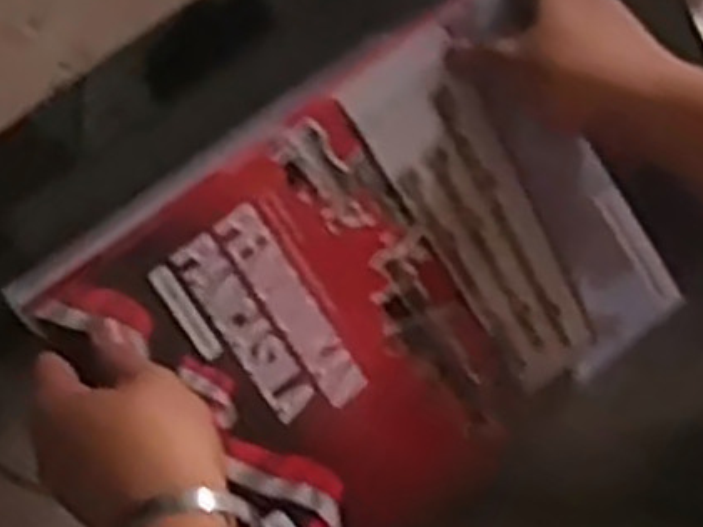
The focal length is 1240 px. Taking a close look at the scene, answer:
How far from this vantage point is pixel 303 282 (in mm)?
631

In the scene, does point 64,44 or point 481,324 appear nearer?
point 64,44

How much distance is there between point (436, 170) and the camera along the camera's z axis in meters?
0.656

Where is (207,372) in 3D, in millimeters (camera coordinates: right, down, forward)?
(-72, 55, 613)

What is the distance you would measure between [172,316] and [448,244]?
0.152m

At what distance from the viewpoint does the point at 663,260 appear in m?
0.703

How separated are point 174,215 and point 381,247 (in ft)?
0.357

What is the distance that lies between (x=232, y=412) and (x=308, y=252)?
0.294ft

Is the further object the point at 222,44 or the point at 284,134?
the point at 222,44

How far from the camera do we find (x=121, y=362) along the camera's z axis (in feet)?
1.920

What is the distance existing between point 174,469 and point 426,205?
0.705ft

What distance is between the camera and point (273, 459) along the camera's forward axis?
0.630m

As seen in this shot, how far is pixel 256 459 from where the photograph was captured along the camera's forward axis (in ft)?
2.056

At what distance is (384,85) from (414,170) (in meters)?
0.047

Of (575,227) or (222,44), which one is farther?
(222,44)

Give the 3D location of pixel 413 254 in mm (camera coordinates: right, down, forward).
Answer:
(32, -5, 651)

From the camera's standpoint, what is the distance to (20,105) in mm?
541

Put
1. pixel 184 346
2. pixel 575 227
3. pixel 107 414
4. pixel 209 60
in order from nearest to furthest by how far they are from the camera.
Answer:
pixel 107 414 → pixel 184 346 → pixel 575 227 → pixel 209 60

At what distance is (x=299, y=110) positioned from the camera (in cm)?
63.0

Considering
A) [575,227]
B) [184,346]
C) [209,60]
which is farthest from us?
[209,60]

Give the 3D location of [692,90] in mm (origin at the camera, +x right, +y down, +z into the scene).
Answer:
(148, -76, 560)

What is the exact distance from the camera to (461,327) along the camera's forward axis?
667 millimetres

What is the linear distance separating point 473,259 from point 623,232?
0.301 feet
